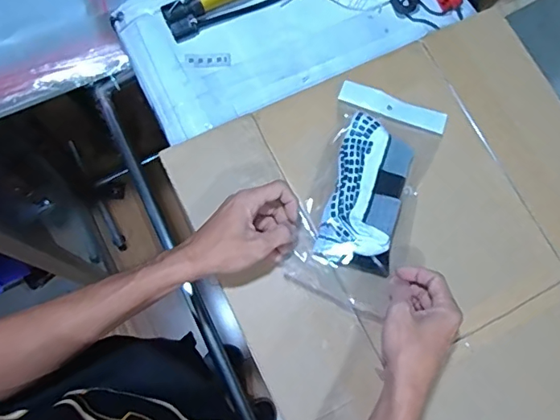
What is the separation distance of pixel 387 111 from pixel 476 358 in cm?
31.7

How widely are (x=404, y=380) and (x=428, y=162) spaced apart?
0.284m

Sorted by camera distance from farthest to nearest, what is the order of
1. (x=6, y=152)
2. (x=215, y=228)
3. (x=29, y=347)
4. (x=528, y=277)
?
1. (x=6, y=152)
2. (x=528, y=277)
3. (x=215, y=228)
4. (x=29, y=347)

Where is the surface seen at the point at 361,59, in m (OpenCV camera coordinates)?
(0.111, -0.205, 0.678)

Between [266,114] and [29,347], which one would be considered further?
[266,114]

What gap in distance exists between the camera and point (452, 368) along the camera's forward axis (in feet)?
1.882

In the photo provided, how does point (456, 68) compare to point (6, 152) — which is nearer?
point (456, 68)

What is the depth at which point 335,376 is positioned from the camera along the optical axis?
1.847 feet

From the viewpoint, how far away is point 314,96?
25.71 inches

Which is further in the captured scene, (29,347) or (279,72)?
(279,72)

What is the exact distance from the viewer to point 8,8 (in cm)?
77.5

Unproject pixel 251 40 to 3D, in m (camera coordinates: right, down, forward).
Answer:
(-0.039, -0.230, 0.677)

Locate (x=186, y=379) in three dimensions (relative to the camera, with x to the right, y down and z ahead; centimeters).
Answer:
(-10.9, 19.6, 57.7)

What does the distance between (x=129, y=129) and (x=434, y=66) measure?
1.173 m

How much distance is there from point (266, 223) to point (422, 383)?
238 millimetres

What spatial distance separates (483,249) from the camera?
1.986 ft

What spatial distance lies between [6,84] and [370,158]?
1.750ft

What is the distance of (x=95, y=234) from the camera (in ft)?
5.062

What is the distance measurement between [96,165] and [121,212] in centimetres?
25.1

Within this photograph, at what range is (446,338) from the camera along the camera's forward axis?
0.493m

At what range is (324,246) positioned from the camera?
0.570 m

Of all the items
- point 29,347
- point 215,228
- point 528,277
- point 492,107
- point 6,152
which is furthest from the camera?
point 6,152

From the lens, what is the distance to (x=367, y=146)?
0.608 m
